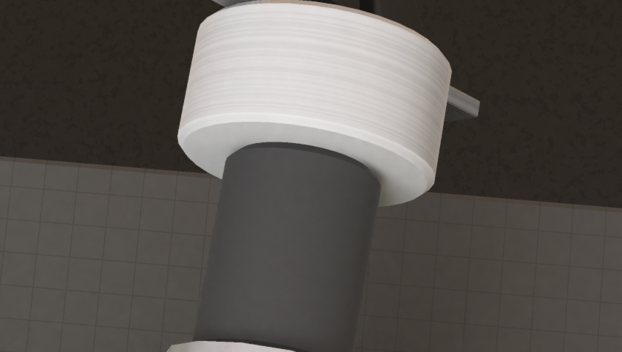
* **the spot at 434,201 distance from the spot at 235,93 (cm):** 17.2
* **depth order the spot at 237,71 vs the spot at 440,17 - farther:** spot at 440,17
* **estimated depth of the spot at 434,201 (cm):** 86.0
* **the spot at 614,18 range from camera (cm):** 169.5
* **larger camera distance the spot at 235,93 or the spot at 10,155:** spot at 10,155
* **the spot at 361,189 camera depth (cm):** 71.6
